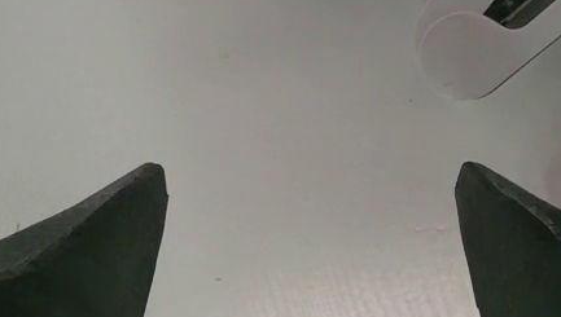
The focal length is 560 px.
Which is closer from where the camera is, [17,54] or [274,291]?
[274,291]

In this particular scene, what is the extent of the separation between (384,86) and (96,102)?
131 mm

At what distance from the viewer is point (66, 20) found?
0.813ft

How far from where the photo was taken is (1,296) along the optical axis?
0.244 feet

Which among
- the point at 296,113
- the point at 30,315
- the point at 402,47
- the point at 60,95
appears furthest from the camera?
the point at 60,95

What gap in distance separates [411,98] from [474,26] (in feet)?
0.135

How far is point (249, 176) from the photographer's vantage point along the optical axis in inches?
8.83

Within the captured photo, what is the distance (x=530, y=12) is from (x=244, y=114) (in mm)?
111

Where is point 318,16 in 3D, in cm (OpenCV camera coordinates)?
(1.4, -5.1, 19.6)

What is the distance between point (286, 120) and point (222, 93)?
0.030 m

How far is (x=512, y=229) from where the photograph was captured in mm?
106

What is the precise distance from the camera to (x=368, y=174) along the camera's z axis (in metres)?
0.202

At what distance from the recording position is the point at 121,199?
117mm

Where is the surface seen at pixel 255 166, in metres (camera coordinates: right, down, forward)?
(-0.009, 0.003, 0.222)

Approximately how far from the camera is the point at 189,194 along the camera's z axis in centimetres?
23.9

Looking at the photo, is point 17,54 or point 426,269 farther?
point 17,54

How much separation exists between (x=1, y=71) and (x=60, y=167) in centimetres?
5.5

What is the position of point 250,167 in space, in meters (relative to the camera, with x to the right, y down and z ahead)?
(-0.011, 0.003, 0.223)

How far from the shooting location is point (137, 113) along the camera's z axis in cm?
24.1

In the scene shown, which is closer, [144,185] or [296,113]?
[144,185]

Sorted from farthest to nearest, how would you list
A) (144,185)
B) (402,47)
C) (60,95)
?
(60,95) → (402,47) → (144,185)

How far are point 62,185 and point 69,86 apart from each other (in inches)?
1.91

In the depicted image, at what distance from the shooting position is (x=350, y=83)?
197 mm
